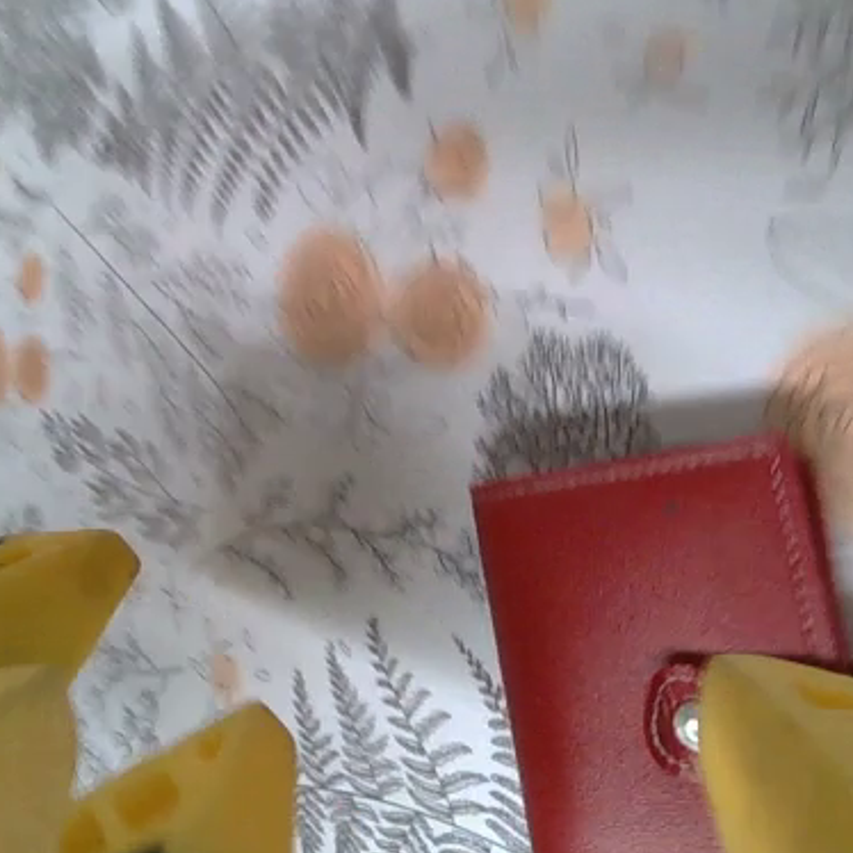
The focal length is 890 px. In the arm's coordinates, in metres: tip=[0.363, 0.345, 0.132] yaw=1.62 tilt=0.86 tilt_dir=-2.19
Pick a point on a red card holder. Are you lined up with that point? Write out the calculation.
Red card holder: at (639, 566)
Going straight down, the gripper lands at: (738, 567)
Offset right in the picture ≈ -0.020 m
Offset up in the picture ≈ -0.001 m
Picture right, in the arm's axes = (cos(yaw), sin(yaw)) = (cos(1.62), sin(1.62)) = (-0.049, 0.999)
Picture up, in the arm's axes = (-sin(yaw), cos(yaw)) = (-0.999, -0.049)
Move = offset right × picture right + offset up × picture up = -0.020 × (-0.049, 0.999) + (-0.001) × (-0.999, -0.049) = (0.002, -0.020) m
New position = tip + move = (0.363, 0.345) + (0.002, -0.020) = (0.365, 0.325) m
Distance to move = √(0.002² + (-0.020)²) = 0.02010 m
Lined up (within 0.02 m)? 0.02010 ≥ 0.02, so no
